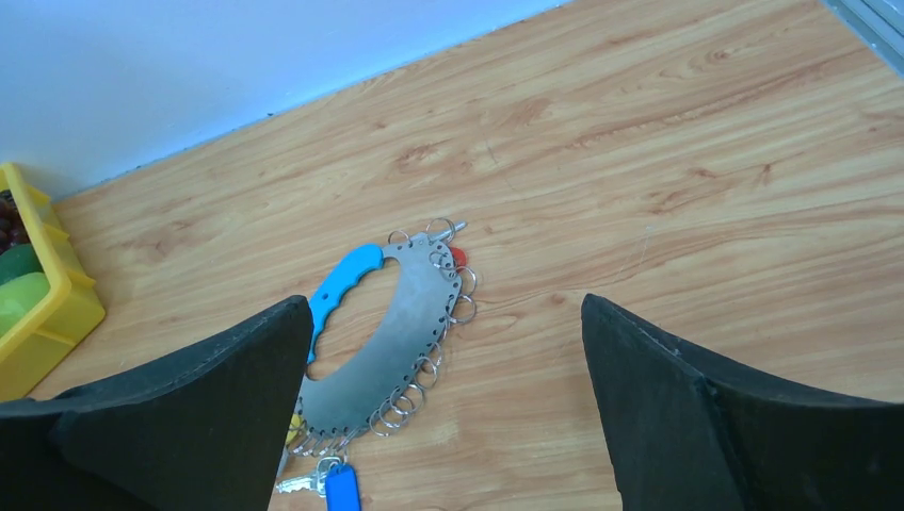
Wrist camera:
L/R of the red tag at 459,256 w.r.t. gripper: right
the red tag at 459,256 depth: 36 centimeters
